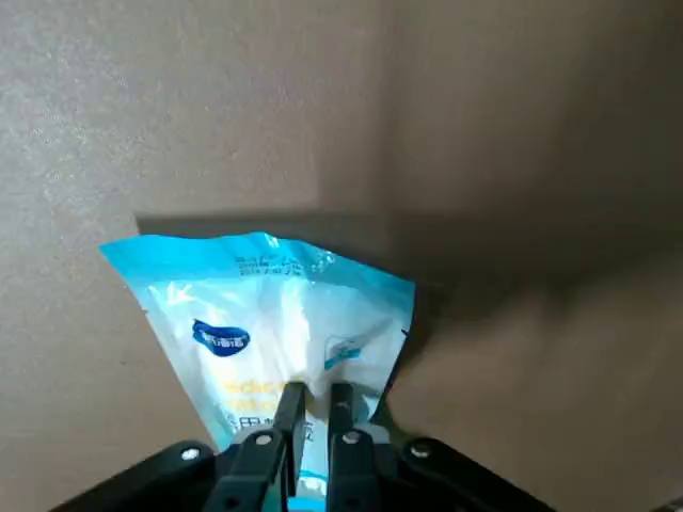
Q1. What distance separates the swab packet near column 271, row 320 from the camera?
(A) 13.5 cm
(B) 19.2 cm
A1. A

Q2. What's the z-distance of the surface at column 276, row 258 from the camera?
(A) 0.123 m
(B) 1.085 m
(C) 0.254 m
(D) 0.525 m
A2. A

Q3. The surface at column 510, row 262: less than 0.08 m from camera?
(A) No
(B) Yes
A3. A

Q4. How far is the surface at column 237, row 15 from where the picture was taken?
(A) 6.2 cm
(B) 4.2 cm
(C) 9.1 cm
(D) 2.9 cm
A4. C

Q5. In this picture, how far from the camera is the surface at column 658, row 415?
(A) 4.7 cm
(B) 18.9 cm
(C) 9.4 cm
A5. B

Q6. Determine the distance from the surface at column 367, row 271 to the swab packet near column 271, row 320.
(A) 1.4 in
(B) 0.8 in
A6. A

